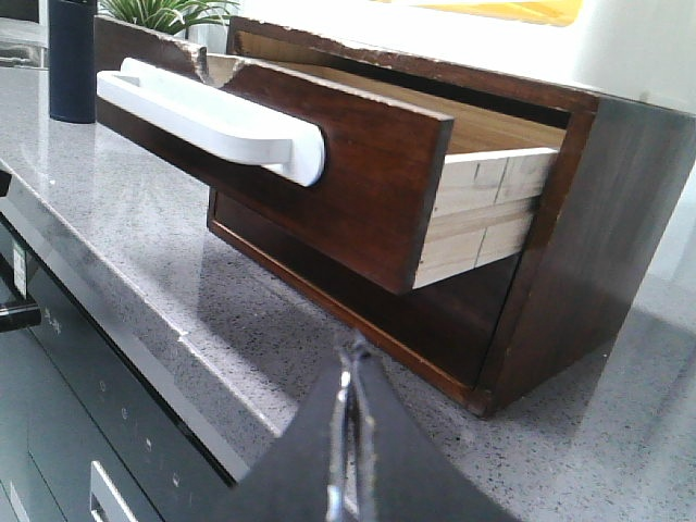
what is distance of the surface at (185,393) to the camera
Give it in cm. 37.0 cm.
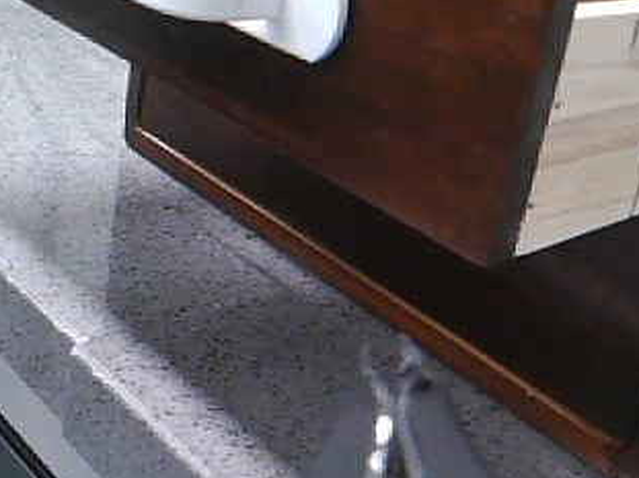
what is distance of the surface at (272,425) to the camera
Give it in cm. 35.3 cm.
